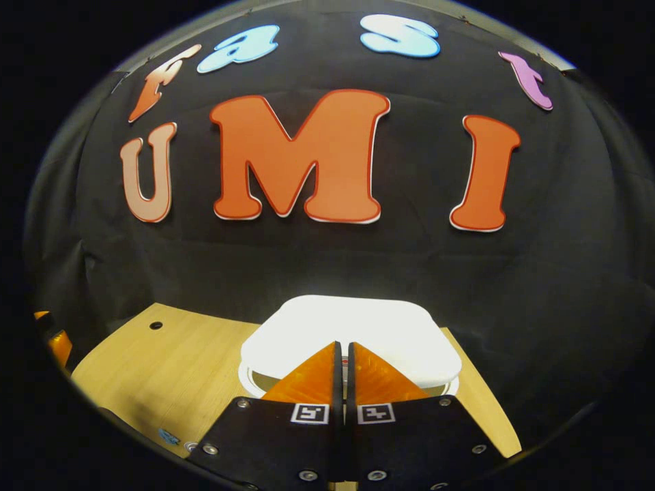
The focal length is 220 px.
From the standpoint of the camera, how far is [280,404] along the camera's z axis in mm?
64

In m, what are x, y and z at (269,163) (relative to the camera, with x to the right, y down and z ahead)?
(-0.105, -0.167, 0.359)

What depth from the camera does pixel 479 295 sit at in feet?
1.50

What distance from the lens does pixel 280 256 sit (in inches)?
18.00

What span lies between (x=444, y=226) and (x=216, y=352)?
62.2cm

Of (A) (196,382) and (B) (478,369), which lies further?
(B) (478,369)

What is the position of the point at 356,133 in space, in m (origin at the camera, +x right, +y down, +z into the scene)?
(0.045, -0.216, 0.325)

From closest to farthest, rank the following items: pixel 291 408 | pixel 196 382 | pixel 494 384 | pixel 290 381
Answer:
pixel 291 408
pixel 290 381
pixel 196 382
pixel 494 384

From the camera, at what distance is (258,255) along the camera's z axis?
0.46 meters

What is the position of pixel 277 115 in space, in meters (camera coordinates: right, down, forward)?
(-0.094, -0.262, 0.320)

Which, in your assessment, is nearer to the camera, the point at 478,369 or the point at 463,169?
the point at 463,169

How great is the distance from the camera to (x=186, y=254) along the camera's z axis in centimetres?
49.4

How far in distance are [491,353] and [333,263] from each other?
1.924ft

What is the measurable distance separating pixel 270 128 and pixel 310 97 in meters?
0.10

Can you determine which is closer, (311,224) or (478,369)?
(311,224)

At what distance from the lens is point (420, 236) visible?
0.40 metres

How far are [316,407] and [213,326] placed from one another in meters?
0.62

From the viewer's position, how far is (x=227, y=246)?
46.1cm

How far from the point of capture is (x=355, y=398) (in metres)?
0.07

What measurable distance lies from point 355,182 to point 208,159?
0.30 m

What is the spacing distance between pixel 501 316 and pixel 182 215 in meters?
0.88

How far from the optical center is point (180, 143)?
1.154 feet

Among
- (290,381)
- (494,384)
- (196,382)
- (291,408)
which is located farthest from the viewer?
(494,384)
